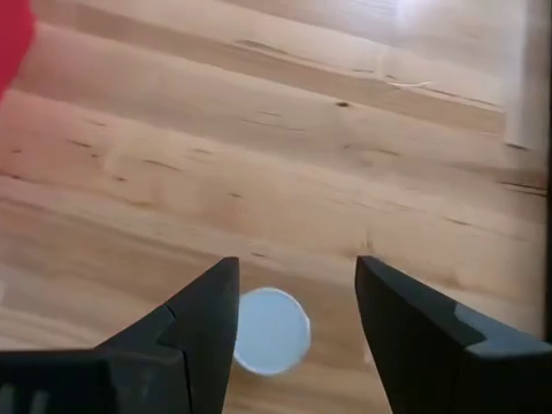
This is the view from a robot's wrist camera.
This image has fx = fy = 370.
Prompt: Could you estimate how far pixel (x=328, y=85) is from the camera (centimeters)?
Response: Depth: 20.3 centimeters.

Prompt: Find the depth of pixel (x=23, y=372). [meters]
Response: I'd estimate 0.034 meters.

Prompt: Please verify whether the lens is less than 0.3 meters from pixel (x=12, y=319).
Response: Yes.

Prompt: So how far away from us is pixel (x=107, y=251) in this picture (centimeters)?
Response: About 17.3 centimeters.

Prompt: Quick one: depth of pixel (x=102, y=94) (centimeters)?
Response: Approximately 19.7 centimeters.

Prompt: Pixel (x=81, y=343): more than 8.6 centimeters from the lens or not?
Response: Yes.

